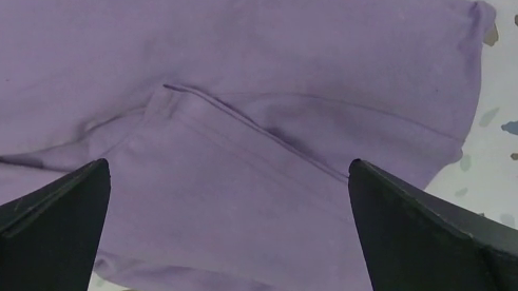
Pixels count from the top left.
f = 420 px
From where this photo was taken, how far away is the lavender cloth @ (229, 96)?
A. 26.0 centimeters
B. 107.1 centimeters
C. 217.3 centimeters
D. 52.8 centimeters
A. 26.0 centimeters
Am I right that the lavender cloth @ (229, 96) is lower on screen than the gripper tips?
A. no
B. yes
A. no
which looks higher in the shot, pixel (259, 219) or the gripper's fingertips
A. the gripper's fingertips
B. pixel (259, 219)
A. the gripper's fingertips
